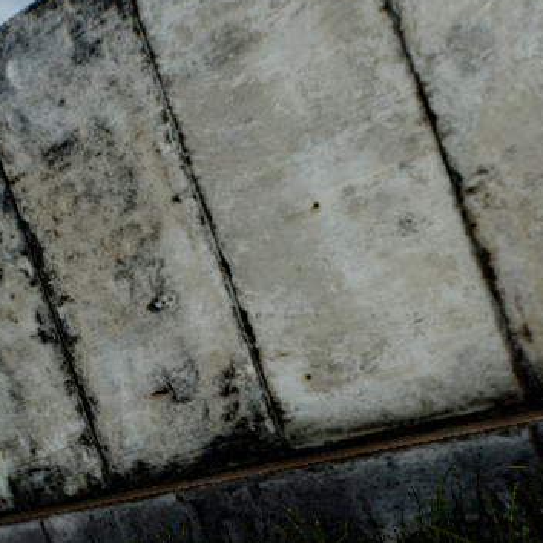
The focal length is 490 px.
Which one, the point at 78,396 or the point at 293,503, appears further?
the point at 78,396

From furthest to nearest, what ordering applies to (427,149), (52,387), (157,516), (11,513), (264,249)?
(11,513) → (52,387) → (157,516) → (264,249) → (427,149)

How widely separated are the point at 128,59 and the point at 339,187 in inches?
55.3

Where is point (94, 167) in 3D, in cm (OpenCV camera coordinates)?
(-104, -61, 287)

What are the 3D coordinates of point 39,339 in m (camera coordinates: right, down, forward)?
(-1.50, 0.44, 3.13)

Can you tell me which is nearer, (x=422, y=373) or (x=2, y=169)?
(x=422, y=373)

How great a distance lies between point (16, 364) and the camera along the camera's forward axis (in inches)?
126

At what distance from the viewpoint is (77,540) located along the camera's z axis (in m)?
3.14

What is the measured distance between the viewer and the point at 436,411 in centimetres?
239

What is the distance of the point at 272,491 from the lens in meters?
2.66

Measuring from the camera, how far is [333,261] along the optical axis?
2.47 m

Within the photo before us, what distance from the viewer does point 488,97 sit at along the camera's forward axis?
2188 millimetres

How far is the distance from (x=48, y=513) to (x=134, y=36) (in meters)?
3.04

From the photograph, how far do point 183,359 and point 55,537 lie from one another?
1609 millimetres

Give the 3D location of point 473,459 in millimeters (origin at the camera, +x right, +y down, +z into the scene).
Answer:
(944, 882, 2314)

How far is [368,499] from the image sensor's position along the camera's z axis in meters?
2.49

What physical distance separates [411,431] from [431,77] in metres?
1.68

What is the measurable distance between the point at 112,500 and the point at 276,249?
1909 mm

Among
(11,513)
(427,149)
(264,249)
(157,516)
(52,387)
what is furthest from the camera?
(11,513)

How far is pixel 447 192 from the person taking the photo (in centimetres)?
228

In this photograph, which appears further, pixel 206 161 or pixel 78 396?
pixel 78 396

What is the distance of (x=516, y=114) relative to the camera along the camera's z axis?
2160mm

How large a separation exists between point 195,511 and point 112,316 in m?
1.24
